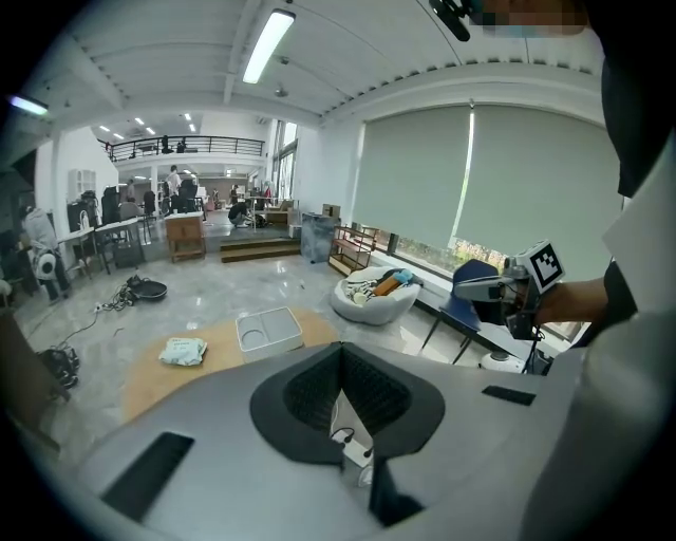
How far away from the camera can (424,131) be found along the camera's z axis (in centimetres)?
156.5

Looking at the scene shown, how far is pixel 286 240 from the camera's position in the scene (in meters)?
3.166

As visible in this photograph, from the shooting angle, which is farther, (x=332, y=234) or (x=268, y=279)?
(x=332, y=234)

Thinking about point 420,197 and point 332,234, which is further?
point 332,234

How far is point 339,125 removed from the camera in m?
2.453

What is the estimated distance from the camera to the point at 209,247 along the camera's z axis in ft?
8.365

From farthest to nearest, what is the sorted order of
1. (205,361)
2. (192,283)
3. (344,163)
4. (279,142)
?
(279,142) > (344,163) > (192,283) > (205,361)

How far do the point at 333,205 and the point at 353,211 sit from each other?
1.321 feet

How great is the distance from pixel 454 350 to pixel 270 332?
66.23 inches

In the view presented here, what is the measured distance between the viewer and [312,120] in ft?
8.536

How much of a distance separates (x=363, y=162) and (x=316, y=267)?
1.982m

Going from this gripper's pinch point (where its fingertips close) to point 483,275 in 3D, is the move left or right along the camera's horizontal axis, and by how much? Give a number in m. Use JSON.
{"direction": "right", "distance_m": 1.302}

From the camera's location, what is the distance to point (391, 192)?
7.124 ft

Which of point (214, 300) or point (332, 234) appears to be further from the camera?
point (332, 234)

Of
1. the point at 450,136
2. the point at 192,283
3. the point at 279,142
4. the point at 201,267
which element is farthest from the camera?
the point at 279,142

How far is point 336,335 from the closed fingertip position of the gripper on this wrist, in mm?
736

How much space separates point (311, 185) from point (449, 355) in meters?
3.938

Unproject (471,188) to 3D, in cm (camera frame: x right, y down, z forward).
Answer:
(145.5, -86.0, 135.9)

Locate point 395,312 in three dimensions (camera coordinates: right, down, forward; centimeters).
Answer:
(52.5, 42.9, 142.1)

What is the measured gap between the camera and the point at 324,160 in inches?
116.50

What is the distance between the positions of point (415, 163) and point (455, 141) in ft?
1.919

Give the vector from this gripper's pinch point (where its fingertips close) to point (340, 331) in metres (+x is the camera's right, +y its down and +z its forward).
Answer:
(0.003, 0.548, 1.308)

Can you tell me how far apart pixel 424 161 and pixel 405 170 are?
11.63 inches

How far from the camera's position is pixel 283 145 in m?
5.039

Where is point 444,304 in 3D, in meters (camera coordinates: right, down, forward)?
(0.915, 0.336, 1.234)

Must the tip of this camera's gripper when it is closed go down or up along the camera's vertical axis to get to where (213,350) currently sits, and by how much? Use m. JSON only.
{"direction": "down", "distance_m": 0.318}

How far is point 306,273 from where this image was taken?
243.4 centimetres
